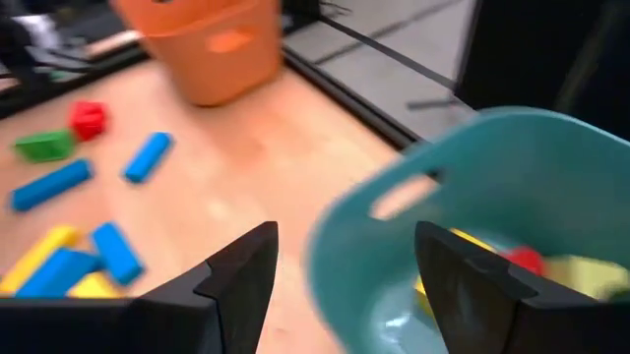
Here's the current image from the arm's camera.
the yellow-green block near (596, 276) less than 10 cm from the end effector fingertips No.
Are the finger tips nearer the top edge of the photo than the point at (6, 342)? Yes.
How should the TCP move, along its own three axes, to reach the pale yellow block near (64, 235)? 27.4 cm to the left / 11.5 cm down / 18.9 cm forward.
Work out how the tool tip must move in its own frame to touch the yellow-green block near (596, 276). 15.6 cm to the right / 6.6 cm down / 6.1 cm forward.
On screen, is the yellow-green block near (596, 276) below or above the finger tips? Below.
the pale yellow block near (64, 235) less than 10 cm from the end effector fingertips No.
